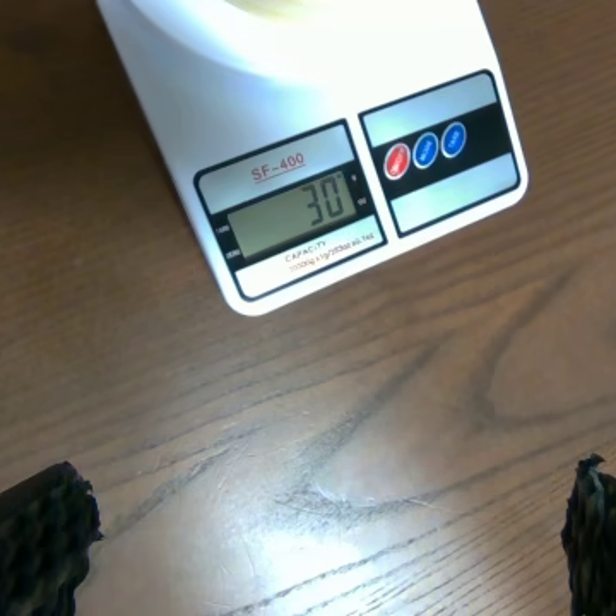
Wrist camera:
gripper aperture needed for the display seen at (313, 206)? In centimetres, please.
1.9 centimetres

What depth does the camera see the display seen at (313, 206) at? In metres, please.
0.230 metres

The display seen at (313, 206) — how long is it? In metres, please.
0.051 metres

